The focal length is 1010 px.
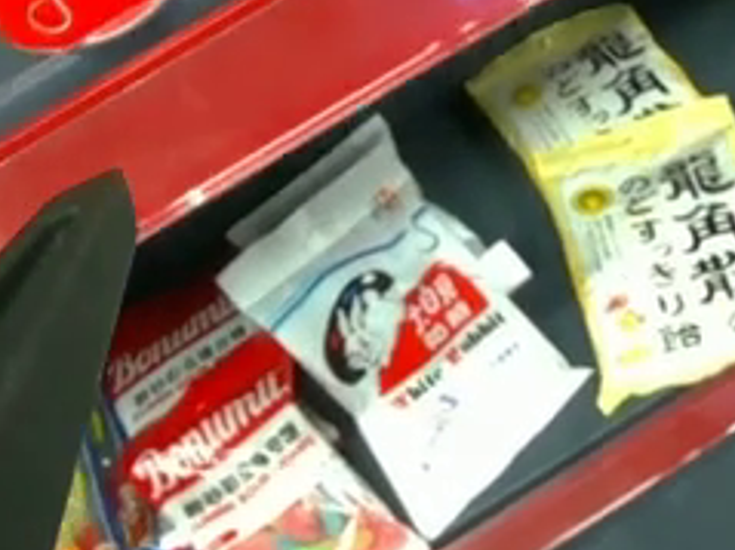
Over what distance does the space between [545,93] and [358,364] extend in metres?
0.24

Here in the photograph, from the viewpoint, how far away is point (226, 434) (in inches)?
24.84

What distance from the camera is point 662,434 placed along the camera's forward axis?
23.52 inches

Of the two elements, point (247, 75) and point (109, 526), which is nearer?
point (247, 75)

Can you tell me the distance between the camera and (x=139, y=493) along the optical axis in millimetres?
644

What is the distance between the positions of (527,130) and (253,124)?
18.08 inches

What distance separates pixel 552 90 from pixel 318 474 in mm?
309

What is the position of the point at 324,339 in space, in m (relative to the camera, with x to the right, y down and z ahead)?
(-0.025, 0.041, 0.639)

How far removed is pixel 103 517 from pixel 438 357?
0.23 m

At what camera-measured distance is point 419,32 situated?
270 millimetres

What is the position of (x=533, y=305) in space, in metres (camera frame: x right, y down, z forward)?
(0.107, 0.021, 0.644)

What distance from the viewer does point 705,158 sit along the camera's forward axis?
64.1 centimetres

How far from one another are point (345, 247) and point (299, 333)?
63 millimetres

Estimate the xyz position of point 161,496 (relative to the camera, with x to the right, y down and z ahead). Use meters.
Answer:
(-0.122, 0.135, 0.633)

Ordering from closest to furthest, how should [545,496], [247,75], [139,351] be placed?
1. [247,75]
2. [545,496]
3. [139,351]

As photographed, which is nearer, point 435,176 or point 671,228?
point 671,228

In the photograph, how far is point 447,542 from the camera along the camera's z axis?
603 mm

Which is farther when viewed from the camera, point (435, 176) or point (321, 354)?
point (435, 176)

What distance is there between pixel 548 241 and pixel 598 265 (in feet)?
0.16

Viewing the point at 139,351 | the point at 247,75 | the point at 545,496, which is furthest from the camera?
the point at 139,351

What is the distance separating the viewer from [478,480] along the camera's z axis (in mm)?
603

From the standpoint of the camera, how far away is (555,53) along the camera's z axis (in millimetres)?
726

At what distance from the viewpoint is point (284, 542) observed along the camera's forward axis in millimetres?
610
